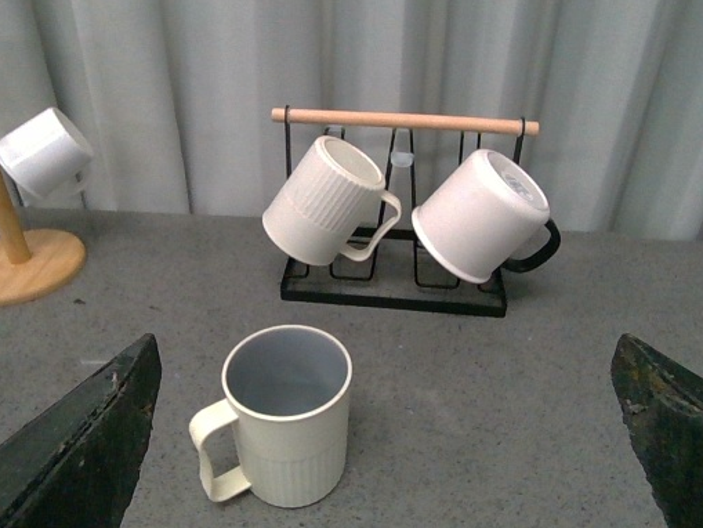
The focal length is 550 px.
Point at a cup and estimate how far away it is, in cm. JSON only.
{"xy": [287, 419], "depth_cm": 31.9}
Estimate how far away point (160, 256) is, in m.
0.630
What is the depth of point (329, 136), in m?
0.513
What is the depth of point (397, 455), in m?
0.404
